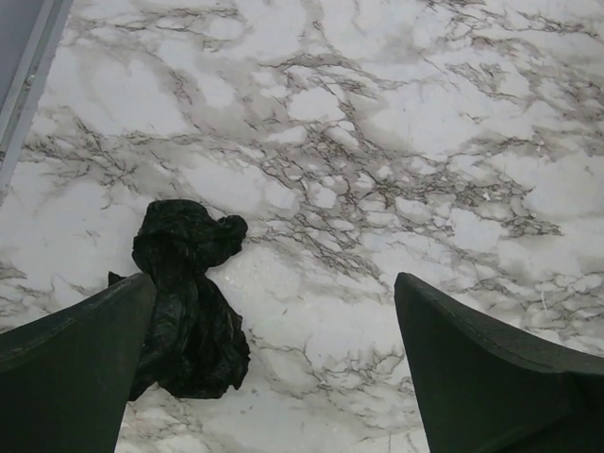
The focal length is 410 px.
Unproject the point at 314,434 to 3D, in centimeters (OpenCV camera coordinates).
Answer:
(1.1, 18.7, 36.3)

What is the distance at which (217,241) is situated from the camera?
0.348 metres

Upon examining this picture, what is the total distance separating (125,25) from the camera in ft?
1.359

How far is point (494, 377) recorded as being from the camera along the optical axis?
0.079 metres

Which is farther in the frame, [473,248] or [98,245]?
[473,248]

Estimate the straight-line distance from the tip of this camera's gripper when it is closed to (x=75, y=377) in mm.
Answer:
72

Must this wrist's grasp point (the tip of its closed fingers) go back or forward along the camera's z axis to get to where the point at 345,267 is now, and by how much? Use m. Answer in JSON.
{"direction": "forward", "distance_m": 0.247}

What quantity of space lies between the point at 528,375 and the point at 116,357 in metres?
0.103

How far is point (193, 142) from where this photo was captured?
15.71 inches

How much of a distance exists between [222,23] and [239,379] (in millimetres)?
355

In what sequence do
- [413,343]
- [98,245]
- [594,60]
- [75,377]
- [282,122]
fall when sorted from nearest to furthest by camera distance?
[75,377]
[413,343]
[98,245]
[282,122]
[594,60]

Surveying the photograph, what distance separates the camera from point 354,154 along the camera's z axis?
419mm

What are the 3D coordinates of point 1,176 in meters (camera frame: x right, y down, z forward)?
(-0.282, -0.047, 0.373)

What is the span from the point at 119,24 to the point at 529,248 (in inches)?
18.99

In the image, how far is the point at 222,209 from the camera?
0.390m

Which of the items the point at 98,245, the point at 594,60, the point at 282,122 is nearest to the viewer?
the point at 98,245

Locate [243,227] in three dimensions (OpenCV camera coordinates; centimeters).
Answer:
(-5.2, 0.1, 36.5)

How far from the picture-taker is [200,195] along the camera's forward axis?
1.280 feet

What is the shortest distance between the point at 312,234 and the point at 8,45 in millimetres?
364

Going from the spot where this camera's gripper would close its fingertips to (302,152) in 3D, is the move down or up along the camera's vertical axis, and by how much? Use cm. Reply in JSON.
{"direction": "up", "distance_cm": 9.5}

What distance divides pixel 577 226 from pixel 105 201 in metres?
0.482

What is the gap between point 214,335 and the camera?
1.022 feet

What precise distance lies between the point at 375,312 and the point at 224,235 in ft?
0.529

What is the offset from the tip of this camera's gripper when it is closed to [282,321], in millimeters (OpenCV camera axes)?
(-7, 67, 229)

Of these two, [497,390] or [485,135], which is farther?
[485,135]

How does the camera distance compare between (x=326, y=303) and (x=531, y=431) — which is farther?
(x=326, y=303)

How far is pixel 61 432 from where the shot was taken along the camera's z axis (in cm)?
8.7
